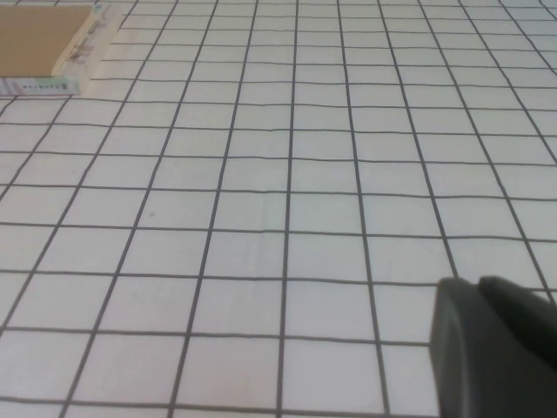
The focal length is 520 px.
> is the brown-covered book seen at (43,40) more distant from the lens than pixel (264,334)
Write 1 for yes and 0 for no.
1
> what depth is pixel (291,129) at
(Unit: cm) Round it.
41 cm
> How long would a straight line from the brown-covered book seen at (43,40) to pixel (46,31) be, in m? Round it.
0.02 m
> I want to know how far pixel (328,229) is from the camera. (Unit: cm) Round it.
33 cm
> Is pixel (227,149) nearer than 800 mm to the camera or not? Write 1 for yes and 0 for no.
1
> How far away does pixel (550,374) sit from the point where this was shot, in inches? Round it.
3 in
